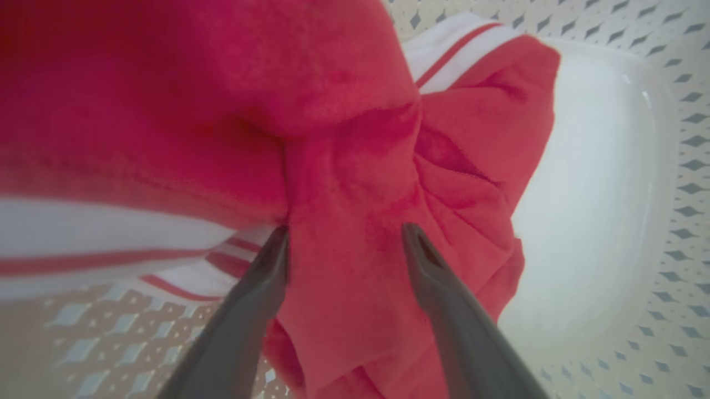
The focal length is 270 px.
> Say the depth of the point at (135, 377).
About 4.3 inches from the camera.
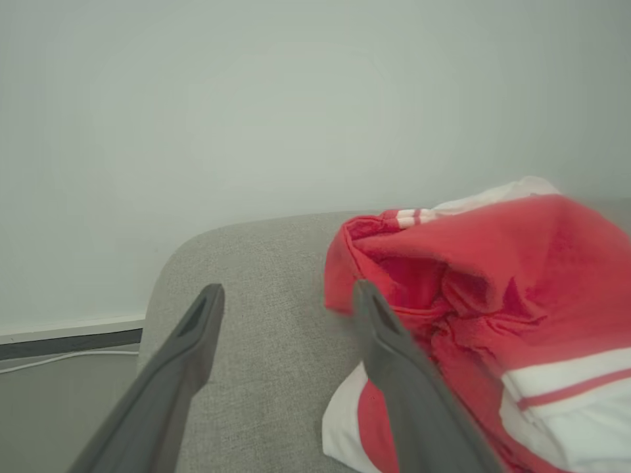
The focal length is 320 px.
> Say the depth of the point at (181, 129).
About 17.4 inches from the camera.
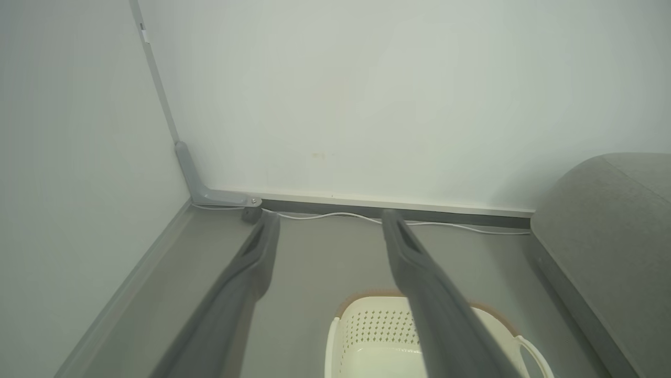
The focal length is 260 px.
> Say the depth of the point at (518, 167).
About 28.2 inches from the camera.
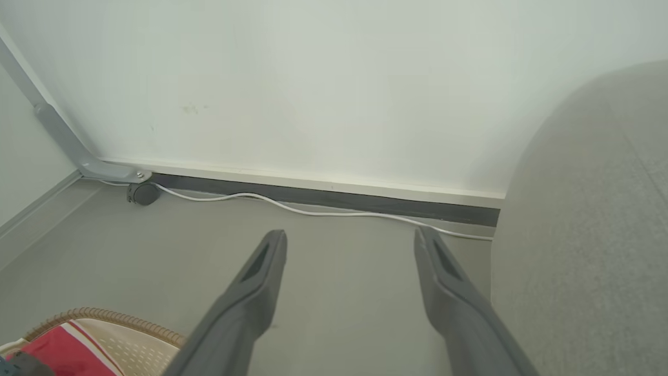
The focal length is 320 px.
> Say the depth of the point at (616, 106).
About 8.5 inches from the camera.
